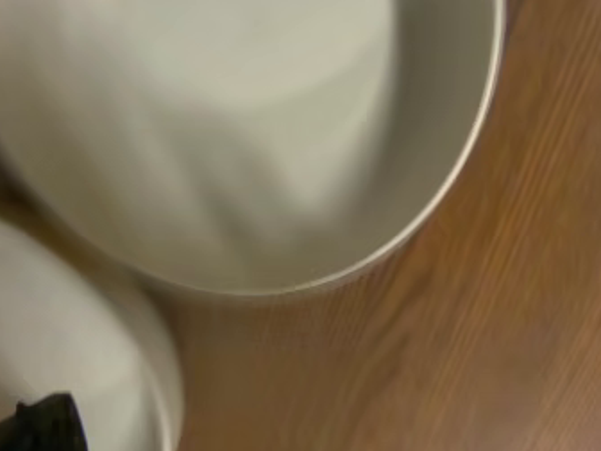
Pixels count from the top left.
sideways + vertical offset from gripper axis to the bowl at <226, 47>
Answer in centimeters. left 5.7 centimeters, up 3.4 centimeters
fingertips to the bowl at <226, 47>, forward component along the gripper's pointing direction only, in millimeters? 174 millimeters
